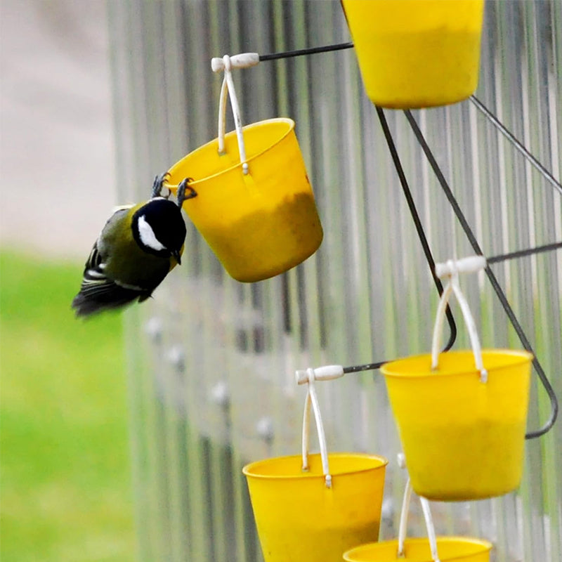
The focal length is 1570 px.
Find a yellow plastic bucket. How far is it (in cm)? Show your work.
Location: (253, 201)
Edge pixels: (229, 133), (279, 272)
Size in pixels = sqrt((279 - 229)^2 + (272 - 133)^2) = 148 px
Real size: about 8.7 cm
Depth = focal length * real size / size in pixels = 1570 * 8.7 / 148 = 92.3 cm
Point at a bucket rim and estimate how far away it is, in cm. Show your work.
Location: (449, 371)
Edge pixels: (381, 371), (533, 356)
Size in pixels = sqrt((533 - 381)^2 + (371 - 356)^2) = 153 px
Real size: about 7.6 cm
Depth = focal length * real size / size in pixels = 1570 * 7.6 / 153 = 78.0 cm
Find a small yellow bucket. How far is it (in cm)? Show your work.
Location: (461, 408)
Edge pixels: (454, 263), (465, 499)
Size in pixels = sqrt((465 - 454)^2 + (499 - 263)^2) = 236 px
Real size: about 11.7 cm
Depth = focal length * real size / size in pixels = 1570 * 11.7 / 236 = 77.8 cm
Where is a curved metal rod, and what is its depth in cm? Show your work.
Location: (491, 278)
Edge pixels: (407, 109), (553, 424)
Size in pixels = sqrt((553 - 407)^2 + (424 - 109)^2) = 347 px
Real size: about 18.8 cm
Depth = focal length * real size / size in pixels = 1570 * 18.8 / 347 = 85.1 cm
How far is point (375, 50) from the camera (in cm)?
79.7
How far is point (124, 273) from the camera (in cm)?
117.9
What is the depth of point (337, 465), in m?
0.975
